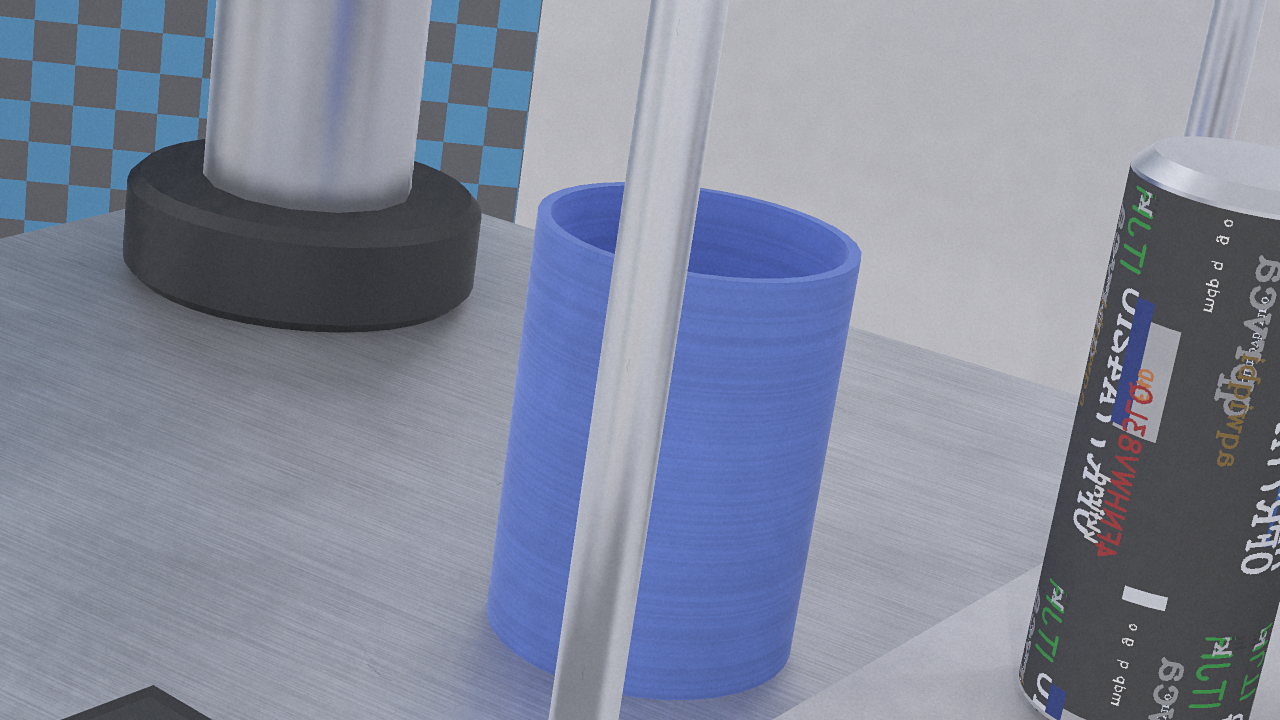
- depth to point column 80, row 226 (cm): 81.1
- depth to the mug @ column 712, row 441 (cm): 51.1
- direct distance the mug @ column 712, row 441–point column 488, row 201 (cm): 225.8
- closer to camera (point column 488, row 201 vs point column 280, row 294): point column 280, row 294
- camera range to point column 577, row 14 (cm): 107.1
